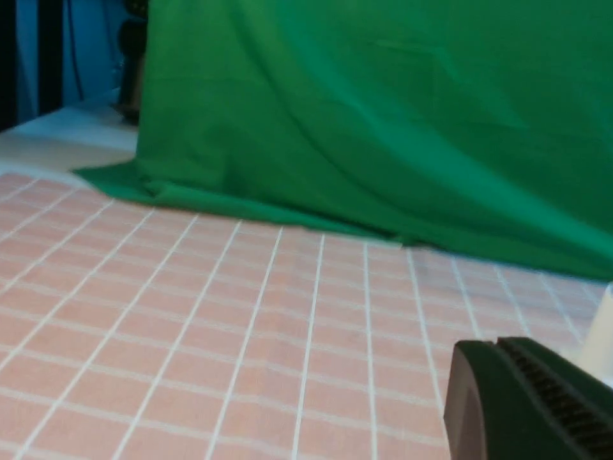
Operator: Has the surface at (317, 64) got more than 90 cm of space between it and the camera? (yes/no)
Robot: no
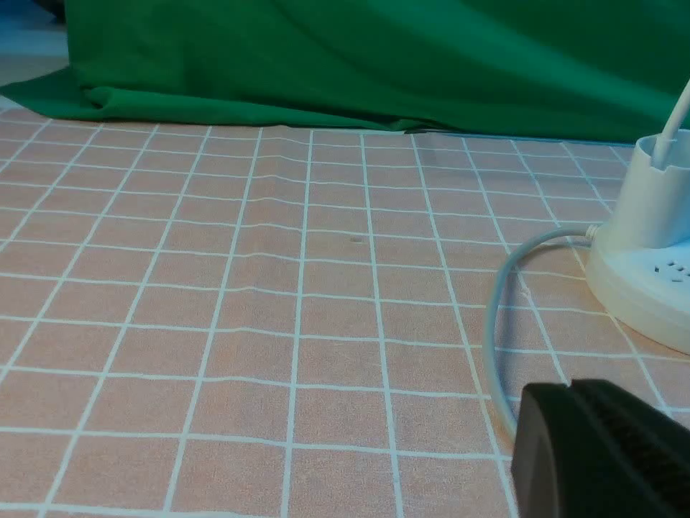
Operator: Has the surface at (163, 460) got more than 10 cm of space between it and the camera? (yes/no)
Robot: yes
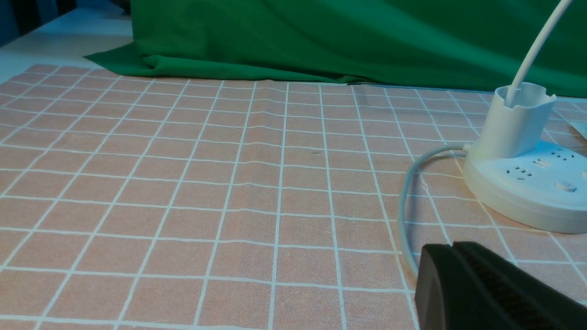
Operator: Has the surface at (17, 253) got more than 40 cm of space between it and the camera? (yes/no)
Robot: no
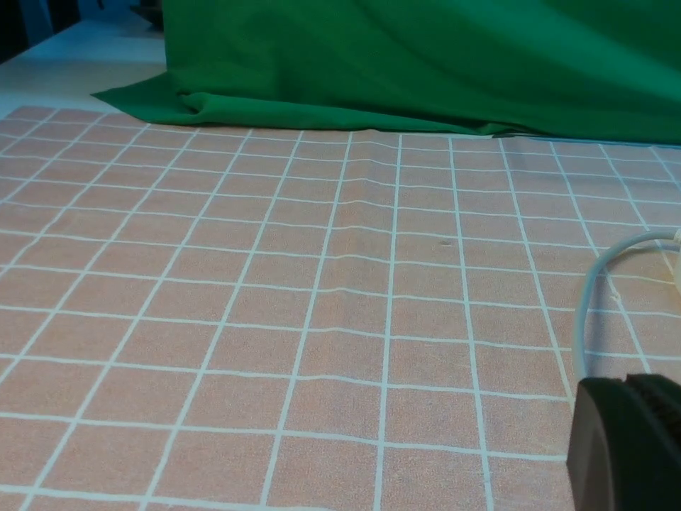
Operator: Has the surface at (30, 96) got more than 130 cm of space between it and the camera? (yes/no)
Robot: no
